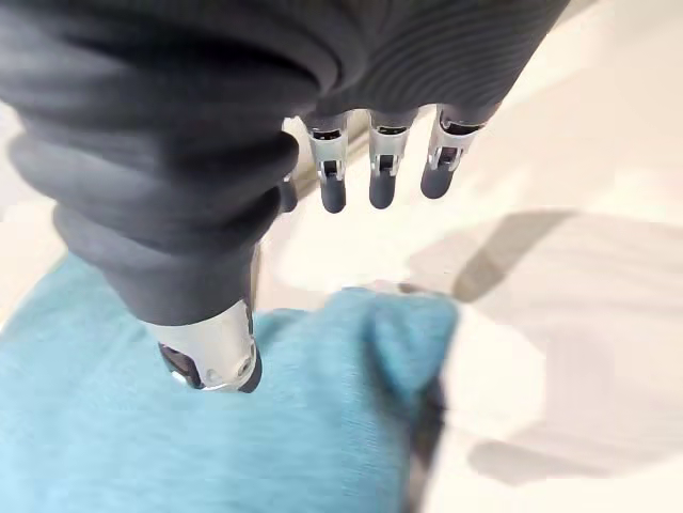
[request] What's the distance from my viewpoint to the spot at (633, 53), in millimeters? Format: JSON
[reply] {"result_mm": 146}
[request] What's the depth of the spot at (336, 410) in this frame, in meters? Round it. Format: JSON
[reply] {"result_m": 0.16}
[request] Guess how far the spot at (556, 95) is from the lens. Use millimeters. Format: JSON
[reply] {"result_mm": 165}
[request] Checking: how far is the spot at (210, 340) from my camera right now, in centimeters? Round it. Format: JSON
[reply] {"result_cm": 7}
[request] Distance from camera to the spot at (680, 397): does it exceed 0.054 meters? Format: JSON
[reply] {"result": true}
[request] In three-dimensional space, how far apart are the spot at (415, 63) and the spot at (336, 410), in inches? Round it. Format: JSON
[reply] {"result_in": 6}
